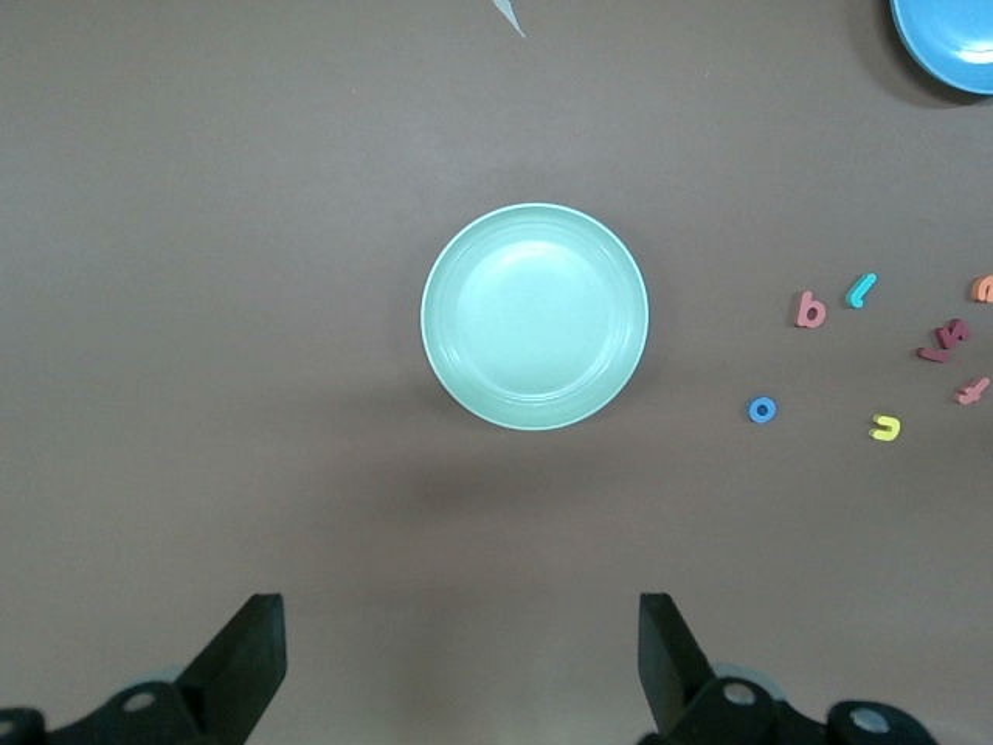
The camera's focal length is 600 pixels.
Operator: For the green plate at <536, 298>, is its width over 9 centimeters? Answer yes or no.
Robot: yes
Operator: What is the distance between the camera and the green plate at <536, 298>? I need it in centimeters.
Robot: roughly 53.8 centimeters
